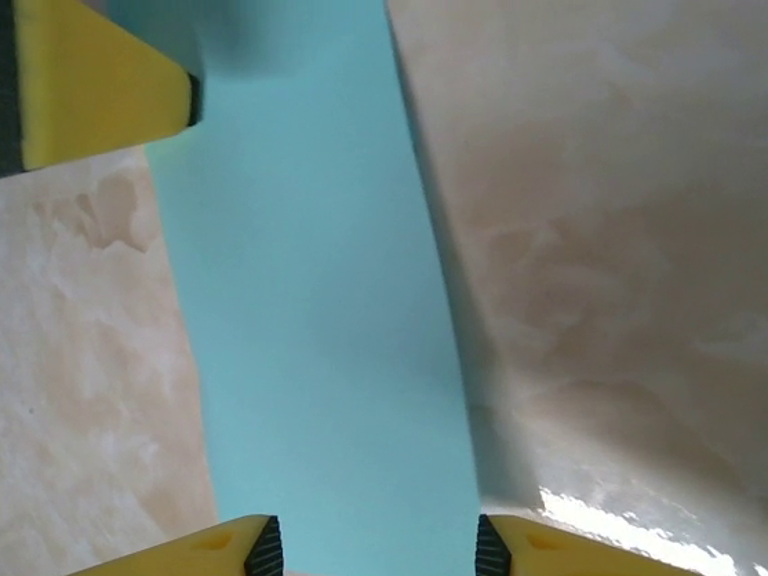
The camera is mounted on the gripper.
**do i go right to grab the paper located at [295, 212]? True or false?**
false

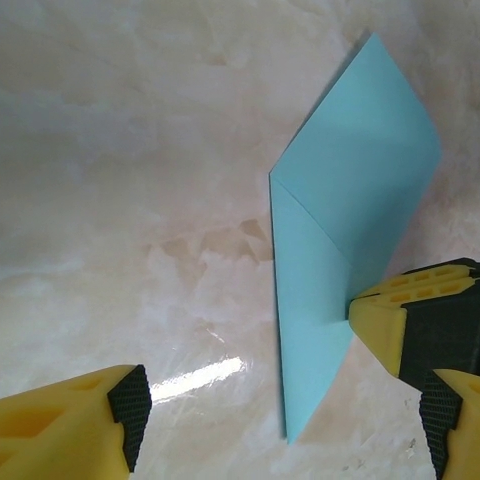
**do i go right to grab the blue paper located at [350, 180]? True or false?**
true

